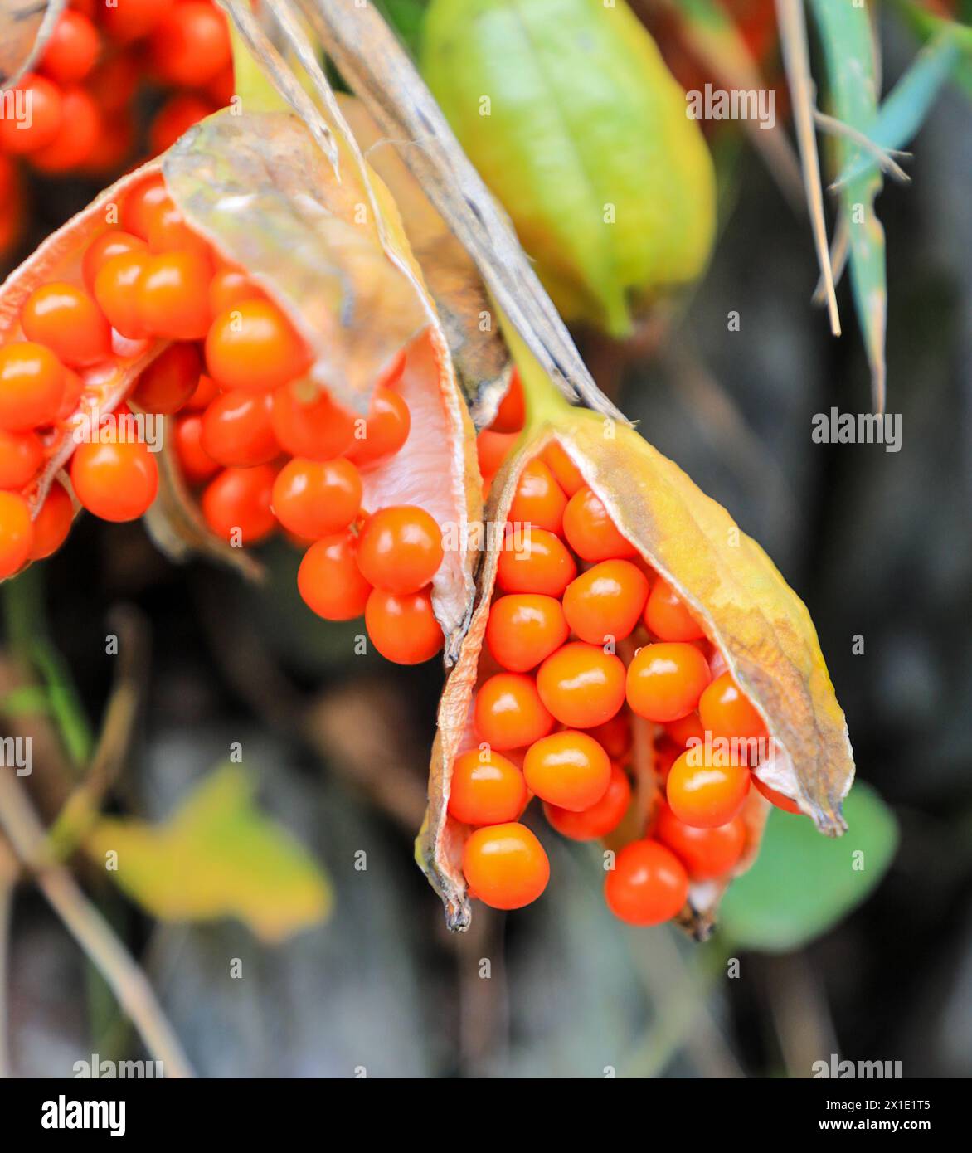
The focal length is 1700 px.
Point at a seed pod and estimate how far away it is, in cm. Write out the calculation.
Position in the image: (726, 623)
Edge pixels: (517, 351), (707, 931)
Apparent span = √((707 - 517)² + (931 - 351)²) = 610 px
Physical span ≈ 5.1 cm
Depth = focal length · physical span / apparent span = 1700 · 5.1 / 610 = 14.2 cm
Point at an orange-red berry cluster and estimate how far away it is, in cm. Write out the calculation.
Position in the image: (596, 709)
Edge pixels: (513, 401), (638, 921)
Apparent span = √((638 - 513)² + (921 - 401)²) = 535 px
Physical span ≈ 4.5 cm
Depth = focal length · physical span / apparent span = 1700 · 4.5 / 535 = 14.3 cm
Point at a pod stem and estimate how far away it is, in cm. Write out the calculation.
Position in the image: (534, 384)
Edge pixels: (501, 308), (555, 425)
Apparent span = √((555 - 501)² + (425 - 308)²) = 129 px
Physical span ≈ 1.1 cm
Depth = focal length · physical span / apparent span = 1700 · 1.1 / 129 = 14.5 cm
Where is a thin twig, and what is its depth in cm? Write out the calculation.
Position in the image: (865, 145)
Edge pixels: (813, 115), (910, 180)
Apparent span = √((910 - 813)² + (180 - 115)²) = 117 px
Physical span ≈ 1.1 cm
Depth = focal length · physical span / apparent span = 1700 · 1.1 / 117 = 16.0 cm
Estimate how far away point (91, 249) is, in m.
0.142
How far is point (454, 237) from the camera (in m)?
0.153
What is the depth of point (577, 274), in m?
0.169
